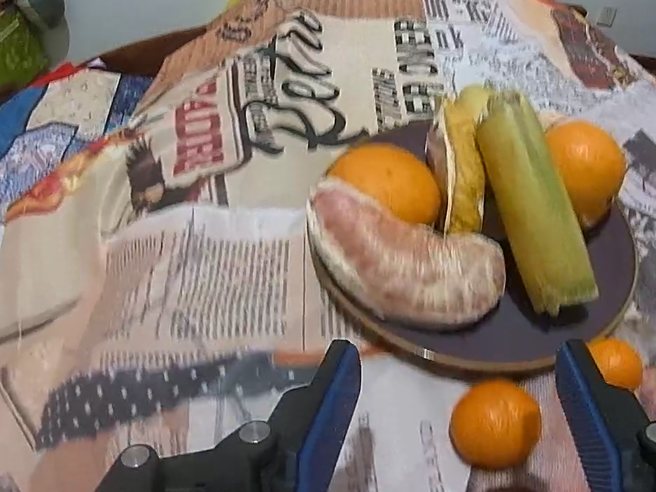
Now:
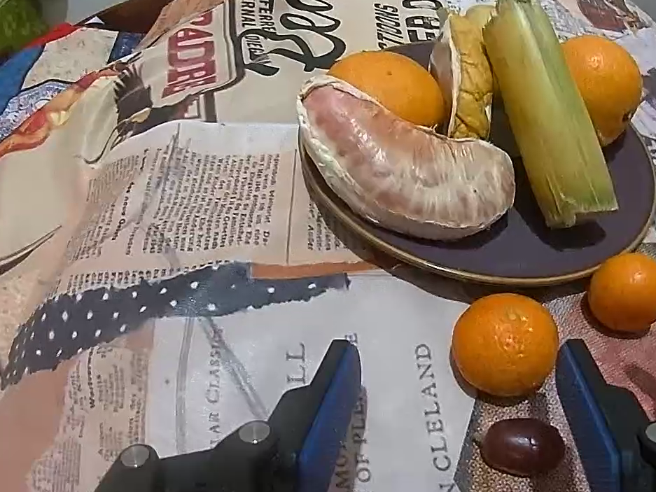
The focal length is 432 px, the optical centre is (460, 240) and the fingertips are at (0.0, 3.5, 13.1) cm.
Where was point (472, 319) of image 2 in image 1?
[467, 407]
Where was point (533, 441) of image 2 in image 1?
out of view
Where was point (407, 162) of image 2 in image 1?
[408, 263]
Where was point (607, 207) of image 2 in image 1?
[588, 296]
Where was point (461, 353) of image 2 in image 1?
[458, 434]
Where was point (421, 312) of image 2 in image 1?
[423, 394]
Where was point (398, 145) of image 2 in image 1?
[399, 248]
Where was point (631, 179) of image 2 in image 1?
[612, 263]
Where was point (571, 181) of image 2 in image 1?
[555, 274]
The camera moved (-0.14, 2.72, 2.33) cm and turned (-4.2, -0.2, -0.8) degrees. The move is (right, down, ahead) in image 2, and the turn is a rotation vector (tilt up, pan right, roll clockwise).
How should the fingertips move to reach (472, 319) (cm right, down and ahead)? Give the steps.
Match in image 1: (467, 407)
Lens distortion: too large to triangulate
Estimated depth ~ 14.3 cm
Right of the camera = (x - centre x) * depth / focal length = (472 - 460) * 14.3 / 432 = 0.4 cm
Down from the camera = (y - centre y) * depth / focal length = (319 - 240) * 14.3 / 432 = 2.6 cm
Offset = (right, down, depth) - fingertips = (0.4, 2.6, 14.3) - (0.0, 3.5, 13.1) = (0.4, -0.9, 1.2) cm
Between the fingers? maybe
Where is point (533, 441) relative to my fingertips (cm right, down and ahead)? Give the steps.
Match in image 1: out of view, so can't triangulate
Estimated depth ~ 12.7 cm
Right of the camera ~ 2.3 cm
Down from the camera ~ 6.5 cm
Offset = (right, down, depth) - fingertips = (2.3, 6.5, 12.7) - (0.0, 3.5, 13.1) = (2.3, 3.0, -0.4) cm
Between the fingers? no
